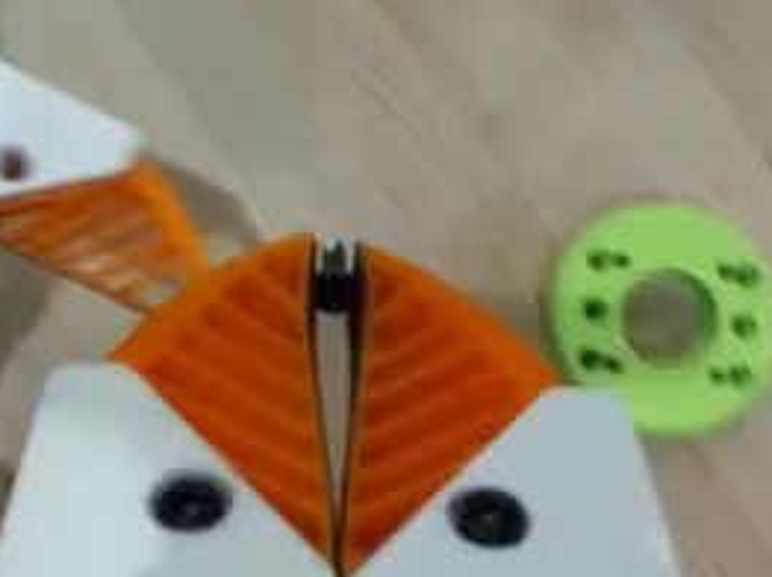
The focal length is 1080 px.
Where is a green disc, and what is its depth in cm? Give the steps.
Pixel: (667, 292)
Edges: (569, 245), (767, 383)
Apparent span = sqrt((767 - 569)^2 + (383 - 245)^2) = 241 px
Actual span ≈ 9.4 cm
Depth = focal length * actual span / apparent span = 1080 * 9.4 / 241 = 42.1 cm
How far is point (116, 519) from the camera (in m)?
0.118
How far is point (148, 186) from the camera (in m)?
0.274
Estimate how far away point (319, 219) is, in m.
0.445
